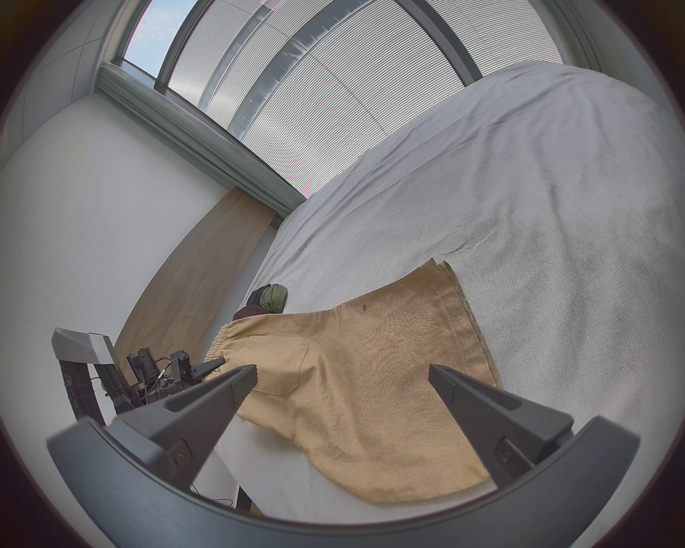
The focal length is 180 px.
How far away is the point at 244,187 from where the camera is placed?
47.46 inches

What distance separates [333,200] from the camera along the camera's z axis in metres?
0.784

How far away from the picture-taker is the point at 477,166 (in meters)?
0.274

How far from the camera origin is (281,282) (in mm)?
658

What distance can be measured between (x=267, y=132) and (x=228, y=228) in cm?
70.5

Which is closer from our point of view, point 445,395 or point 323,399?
point 445,395

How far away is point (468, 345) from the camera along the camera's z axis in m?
0.160

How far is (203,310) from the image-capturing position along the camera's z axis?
0.816 meters

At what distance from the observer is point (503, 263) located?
0.564 ft

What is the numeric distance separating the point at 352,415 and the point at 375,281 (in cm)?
21.0

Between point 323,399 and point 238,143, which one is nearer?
point 323,399

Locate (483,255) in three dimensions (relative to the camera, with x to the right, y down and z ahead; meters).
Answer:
(0.178, -0.023, 0.196)

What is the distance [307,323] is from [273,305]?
24.6 centimetres

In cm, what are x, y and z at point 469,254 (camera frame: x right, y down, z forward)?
(16.8, -2.6, 21.3)

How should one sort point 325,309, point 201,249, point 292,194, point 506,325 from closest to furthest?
point 506,325
point 325,309
point 201,249
point 292,194

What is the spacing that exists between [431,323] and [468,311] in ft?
0.154

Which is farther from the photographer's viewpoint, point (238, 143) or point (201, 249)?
point (238, 143)

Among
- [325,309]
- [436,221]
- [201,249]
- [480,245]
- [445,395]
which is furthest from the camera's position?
[201,249]

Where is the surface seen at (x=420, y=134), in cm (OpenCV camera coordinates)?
(29.3, -52.3, 56.0)

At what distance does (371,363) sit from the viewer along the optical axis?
23.6 cm

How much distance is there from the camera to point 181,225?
0.915 meters

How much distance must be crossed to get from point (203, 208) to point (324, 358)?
4.438 feet

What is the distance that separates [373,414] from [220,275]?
3.507 ft
